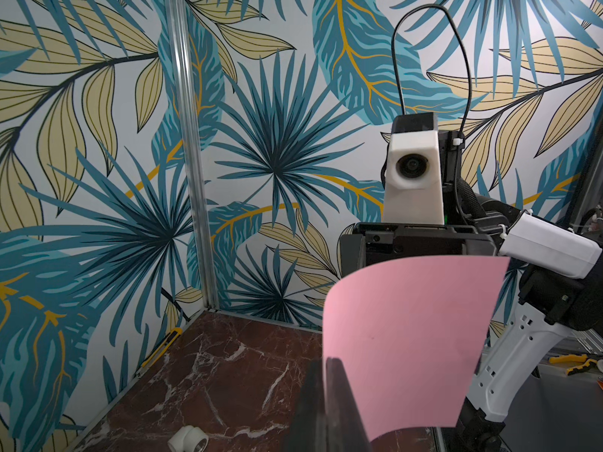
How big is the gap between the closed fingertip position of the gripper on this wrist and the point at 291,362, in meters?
0.689

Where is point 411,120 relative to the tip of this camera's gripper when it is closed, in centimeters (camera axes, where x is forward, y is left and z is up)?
(8.1, -7.1, 12.2)

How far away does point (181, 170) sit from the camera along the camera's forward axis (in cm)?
79.1

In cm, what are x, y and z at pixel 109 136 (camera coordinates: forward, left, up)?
(58.6, 41.1, 18.1)

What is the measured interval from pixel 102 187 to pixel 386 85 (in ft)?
2.223

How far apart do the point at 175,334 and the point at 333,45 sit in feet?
2.892

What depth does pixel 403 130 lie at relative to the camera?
0.558ft

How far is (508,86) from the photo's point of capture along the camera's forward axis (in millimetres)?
526

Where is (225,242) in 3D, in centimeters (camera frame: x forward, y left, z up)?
(88.6, 25.2, -5.4)

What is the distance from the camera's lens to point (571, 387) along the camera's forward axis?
1.992 ft

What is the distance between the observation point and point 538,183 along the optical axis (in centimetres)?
56.9

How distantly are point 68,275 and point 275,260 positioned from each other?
0.486 meters

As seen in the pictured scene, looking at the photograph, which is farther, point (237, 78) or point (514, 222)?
point (237, 78)

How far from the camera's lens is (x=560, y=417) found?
1.786 ft

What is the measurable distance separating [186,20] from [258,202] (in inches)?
18.93

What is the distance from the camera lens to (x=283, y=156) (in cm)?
72.8

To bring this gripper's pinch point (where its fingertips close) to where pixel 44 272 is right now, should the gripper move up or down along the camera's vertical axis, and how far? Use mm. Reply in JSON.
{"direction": "down", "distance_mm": 30}

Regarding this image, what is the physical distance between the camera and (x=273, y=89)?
67.9 centimetres

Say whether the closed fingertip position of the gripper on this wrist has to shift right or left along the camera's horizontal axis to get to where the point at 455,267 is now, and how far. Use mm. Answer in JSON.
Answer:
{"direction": "right", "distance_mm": 60}

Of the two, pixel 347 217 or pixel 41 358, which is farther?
pixel 347 217

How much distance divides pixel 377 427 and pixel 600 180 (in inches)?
30.43

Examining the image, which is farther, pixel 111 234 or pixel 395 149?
pixel 111 234

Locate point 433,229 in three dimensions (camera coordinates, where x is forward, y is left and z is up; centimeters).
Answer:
(19.6, -10.8, -0.3)

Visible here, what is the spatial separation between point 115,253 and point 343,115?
24.79 inches

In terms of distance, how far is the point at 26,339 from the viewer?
0.489 meters

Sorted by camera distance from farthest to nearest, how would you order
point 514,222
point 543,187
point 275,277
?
point 275,277 → point 543,187 → point 514,222

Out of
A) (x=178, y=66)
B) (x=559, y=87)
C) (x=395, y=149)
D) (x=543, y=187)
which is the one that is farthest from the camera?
(x=178, y=66)
